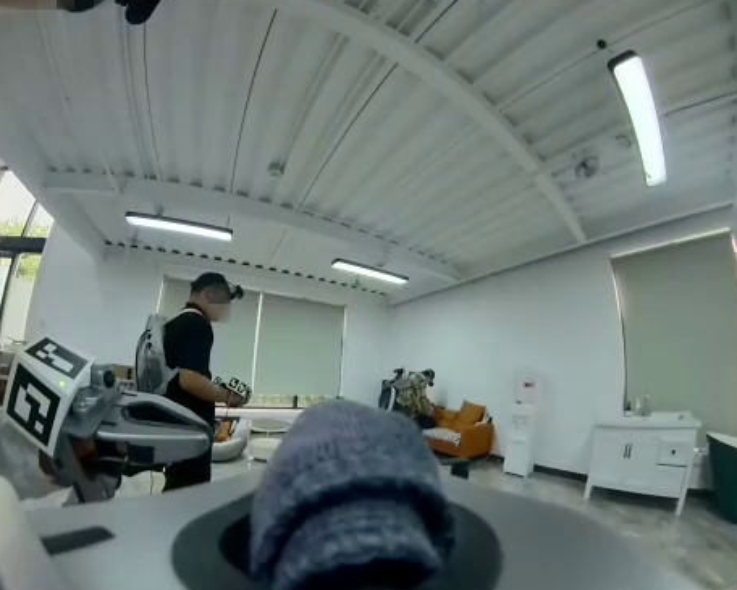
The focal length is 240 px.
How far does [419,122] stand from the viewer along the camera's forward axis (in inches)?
62.59

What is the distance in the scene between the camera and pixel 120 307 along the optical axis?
276.6 cm

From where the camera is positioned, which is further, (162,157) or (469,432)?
(469,432)

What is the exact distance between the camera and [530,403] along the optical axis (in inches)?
95.09

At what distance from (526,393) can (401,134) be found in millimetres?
2900

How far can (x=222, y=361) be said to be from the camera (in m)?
3.573

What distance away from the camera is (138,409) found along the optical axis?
0.165 meters

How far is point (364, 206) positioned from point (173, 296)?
343.9cm

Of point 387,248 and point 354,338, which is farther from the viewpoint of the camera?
point 354,338

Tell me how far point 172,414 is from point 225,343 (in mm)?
4196

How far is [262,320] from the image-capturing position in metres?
4.077

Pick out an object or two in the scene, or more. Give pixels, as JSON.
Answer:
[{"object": "cloth", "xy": [348, 519]}]

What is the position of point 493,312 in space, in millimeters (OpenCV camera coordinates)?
(1827, 214, 3409)

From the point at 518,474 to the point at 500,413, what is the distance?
34.01 inches

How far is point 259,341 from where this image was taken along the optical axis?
13.012 feet

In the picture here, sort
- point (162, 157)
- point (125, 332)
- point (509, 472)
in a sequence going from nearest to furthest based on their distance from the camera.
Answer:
1. point (162, 157)
2. point (509, 472)
3. point (125, 332)

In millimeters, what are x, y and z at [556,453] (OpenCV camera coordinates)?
(2253, 1700, 2099)

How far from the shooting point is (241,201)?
227.0cm
